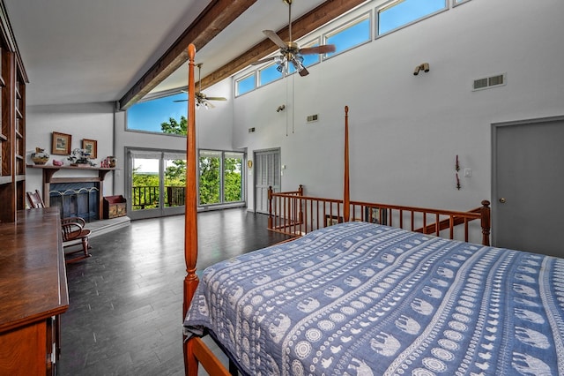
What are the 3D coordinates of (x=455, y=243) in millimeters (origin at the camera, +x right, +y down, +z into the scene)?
(1292, 411, 1822)

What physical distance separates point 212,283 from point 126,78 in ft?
15.6

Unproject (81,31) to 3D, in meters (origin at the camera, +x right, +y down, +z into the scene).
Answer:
(-1.94, -1.51, 2.36)

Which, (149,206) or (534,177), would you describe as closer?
(534,177)

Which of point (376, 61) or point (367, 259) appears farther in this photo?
point (376, 61)

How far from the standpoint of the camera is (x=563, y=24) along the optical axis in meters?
3.08

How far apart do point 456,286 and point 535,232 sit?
11.3ft

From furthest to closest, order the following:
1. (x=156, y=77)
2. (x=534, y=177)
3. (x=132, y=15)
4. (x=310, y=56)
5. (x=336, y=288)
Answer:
1. (x=310, y=56)
2. (x=156, y=77)
3. (x=534, y=177)
4. (x=132, y=15)
5. (x=336, y=288)

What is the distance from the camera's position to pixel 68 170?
541 centimetres

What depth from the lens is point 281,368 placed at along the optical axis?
0.83 metres

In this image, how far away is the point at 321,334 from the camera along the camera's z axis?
0.82m

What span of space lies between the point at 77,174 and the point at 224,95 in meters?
4.90

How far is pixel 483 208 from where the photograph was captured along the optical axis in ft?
8.80

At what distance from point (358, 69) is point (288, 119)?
2.15 meters

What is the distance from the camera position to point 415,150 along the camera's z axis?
432cm

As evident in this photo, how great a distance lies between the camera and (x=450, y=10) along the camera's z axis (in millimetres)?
3926

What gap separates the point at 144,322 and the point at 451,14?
19.1 ft

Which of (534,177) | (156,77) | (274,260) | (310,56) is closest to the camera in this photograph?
(274,260)

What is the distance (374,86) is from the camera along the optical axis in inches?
190

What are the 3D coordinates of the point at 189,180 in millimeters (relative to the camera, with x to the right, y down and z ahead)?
(-559, -45, 1482)

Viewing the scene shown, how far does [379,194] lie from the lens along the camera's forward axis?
15.8ft

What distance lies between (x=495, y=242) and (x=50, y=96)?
778 cm

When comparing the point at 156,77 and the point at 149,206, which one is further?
the point at 149,206
